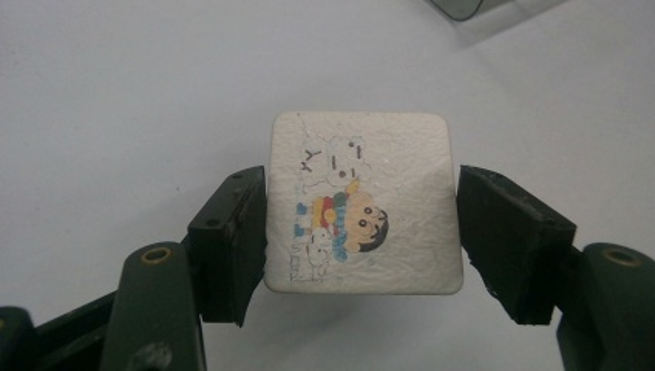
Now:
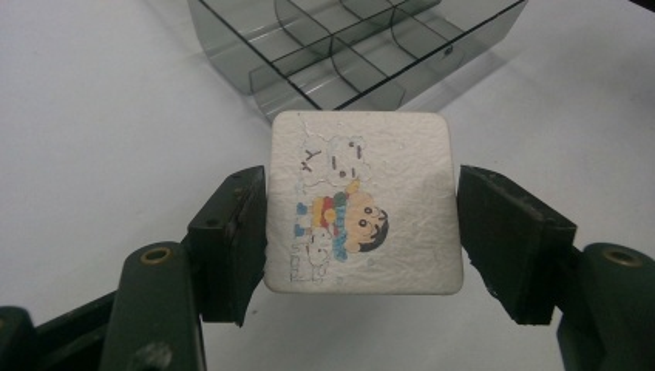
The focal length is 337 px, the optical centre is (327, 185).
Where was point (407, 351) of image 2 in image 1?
[544, 157]
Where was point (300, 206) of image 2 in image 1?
moved
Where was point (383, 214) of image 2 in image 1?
moved
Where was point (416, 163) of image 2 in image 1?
moved
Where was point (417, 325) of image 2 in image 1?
[552, 143]
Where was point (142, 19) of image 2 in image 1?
out of view
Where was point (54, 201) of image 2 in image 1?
[259, 25]
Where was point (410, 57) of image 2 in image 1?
out of view
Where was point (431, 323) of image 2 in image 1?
[563, 144]
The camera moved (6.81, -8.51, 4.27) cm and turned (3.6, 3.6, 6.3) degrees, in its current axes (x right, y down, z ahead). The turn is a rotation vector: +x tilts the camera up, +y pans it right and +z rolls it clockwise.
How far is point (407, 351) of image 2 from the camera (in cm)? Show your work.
Same point in image 1: (544, 157)
Lens distortion: small
With the camera's turn undone = (544, 157) rotated by (-3.6, -3.6, -6.3) degrees = (511, 157)
Parallax in y = 157 - 351 = -194 px
Pixels from centre = 157 - 185 = -28 px
Depth = (focal length × move down - pixels from centre × move ahead) / parallax = (337 × (-8.51) - (-28) × 4.27) / (-194) = (-2867.87 - (-119.56)) / (-194) = -2748.31 / (-194) = 14.2 cm
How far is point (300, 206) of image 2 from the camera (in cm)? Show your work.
Same point in image 1: it moved, so can't triangulate
Depth by eye ≈ 8.9 cm
